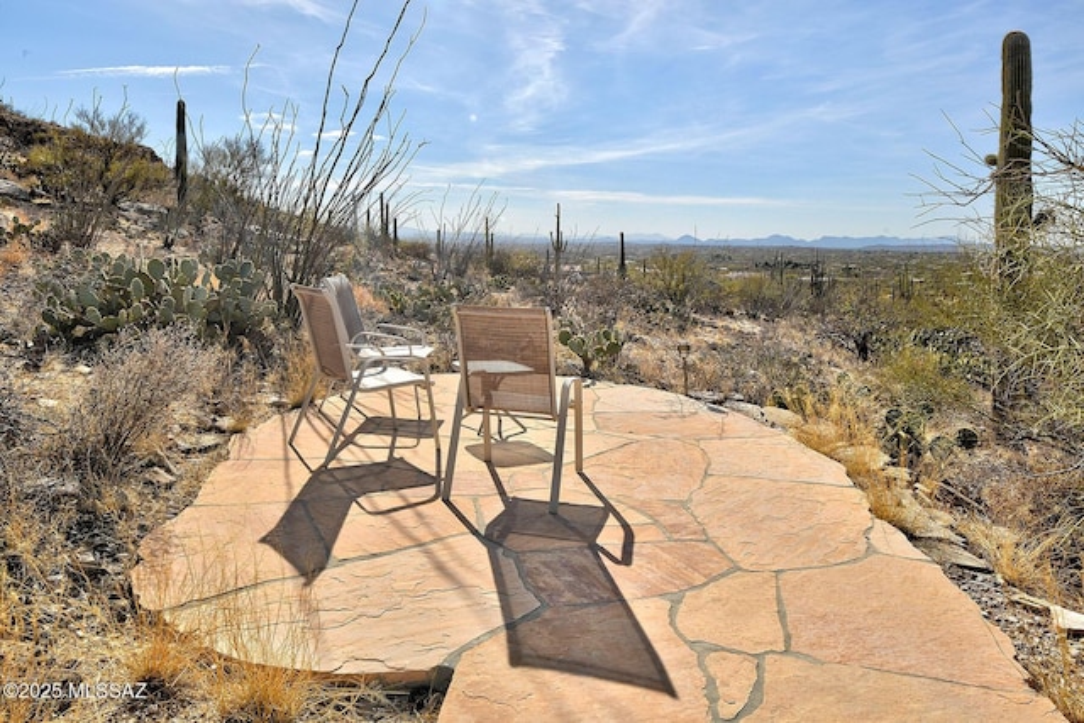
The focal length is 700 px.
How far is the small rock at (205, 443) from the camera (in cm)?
443.0
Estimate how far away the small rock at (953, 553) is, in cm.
318.4
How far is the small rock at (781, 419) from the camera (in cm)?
559.4
